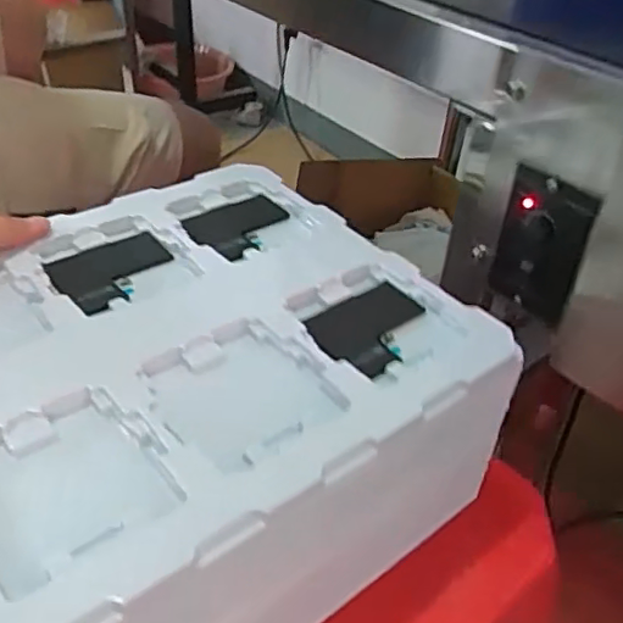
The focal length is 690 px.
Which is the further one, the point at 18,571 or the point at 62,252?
the point at 62,252

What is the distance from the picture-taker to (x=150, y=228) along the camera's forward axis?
0.482 metres

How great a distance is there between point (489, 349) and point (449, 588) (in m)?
0.157

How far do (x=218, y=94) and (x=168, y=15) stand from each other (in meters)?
0.649

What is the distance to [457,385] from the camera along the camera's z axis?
373 millimetres

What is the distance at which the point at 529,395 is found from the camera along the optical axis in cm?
82.1

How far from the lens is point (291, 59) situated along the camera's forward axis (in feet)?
6.022

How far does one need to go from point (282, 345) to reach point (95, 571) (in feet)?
0.527

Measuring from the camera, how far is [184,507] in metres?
0.303

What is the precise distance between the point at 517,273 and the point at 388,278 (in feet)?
0.289

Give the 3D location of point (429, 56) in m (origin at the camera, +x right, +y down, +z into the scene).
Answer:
(0.079, -0.171, 0.461)

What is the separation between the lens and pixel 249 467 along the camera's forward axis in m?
0.325

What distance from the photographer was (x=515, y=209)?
45.2 centimetres

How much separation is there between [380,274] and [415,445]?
5.13 inches

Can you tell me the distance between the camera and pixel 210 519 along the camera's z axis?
296 mm

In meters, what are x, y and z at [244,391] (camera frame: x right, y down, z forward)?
(-0.036, 0.043, 0.372)

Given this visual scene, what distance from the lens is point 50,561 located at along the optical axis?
284 mm

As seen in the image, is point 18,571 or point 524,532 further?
point 524,532

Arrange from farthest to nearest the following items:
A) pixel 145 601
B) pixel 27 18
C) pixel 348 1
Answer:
pixel 27 18, pixel 348 1, pixel 145 601

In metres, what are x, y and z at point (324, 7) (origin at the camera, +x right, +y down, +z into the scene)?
(0.010, -0.230, 0.521)

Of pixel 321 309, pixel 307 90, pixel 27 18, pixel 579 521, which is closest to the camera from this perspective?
pixel 321 309

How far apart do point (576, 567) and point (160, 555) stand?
827 millimetres

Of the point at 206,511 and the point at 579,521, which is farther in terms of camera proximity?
the point at 579,521
